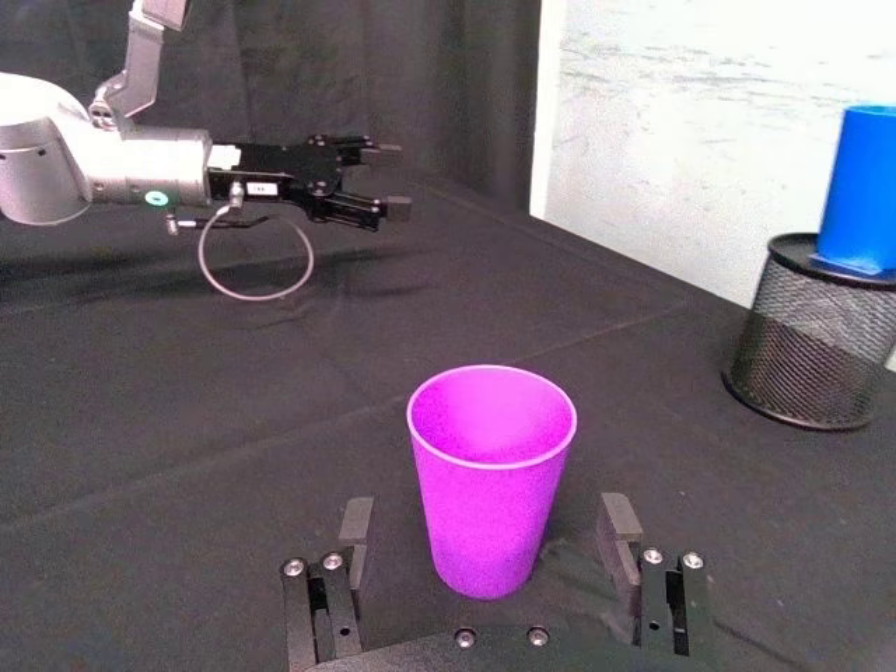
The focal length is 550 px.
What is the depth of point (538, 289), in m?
0.514
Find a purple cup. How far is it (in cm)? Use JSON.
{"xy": [490, 478], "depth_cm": 18.4}
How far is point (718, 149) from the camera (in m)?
0.754
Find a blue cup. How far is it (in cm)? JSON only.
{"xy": [861, 189], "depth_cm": 29.9}
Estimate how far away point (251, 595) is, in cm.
23.0
